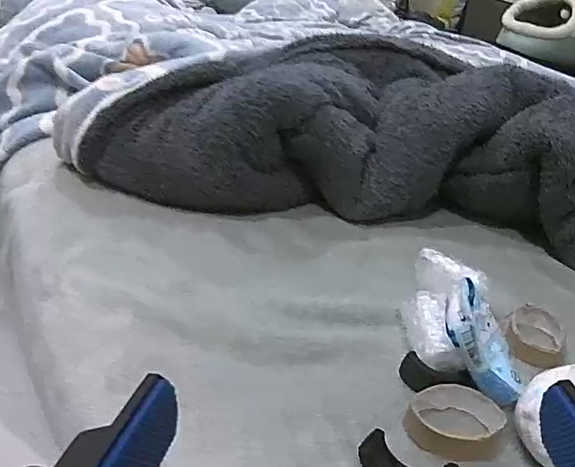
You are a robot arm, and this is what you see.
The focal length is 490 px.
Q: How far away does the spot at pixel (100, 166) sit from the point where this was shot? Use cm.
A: That's 46.7 cm.
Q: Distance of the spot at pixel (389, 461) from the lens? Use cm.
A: Depth: 23.4 cm.
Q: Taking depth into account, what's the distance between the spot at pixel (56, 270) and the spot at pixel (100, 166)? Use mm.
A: Looks like 123 mm.
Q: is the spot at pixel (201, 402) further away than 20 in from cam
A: Nope.
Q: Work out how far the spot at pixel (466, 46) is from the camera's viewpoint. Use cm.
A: Around 129.8 cm.
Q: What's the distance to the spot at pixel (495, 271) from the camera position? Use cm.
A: The spot at pixel (495, 271) sits about 40.9 cm away.
